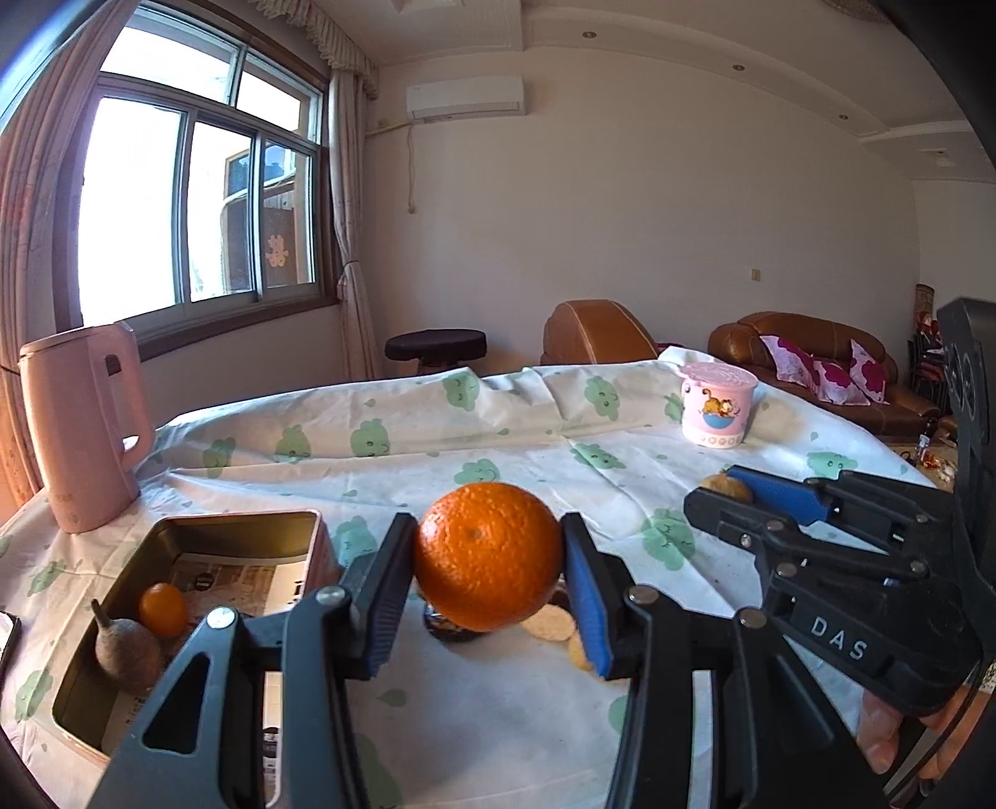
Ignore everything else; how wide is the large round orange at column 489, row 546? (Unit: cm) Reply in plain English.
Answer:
About 4.2 centimetres across.
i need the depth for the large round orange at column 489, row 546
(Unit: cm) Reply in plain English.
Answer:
9.8 centimetres from the camera.
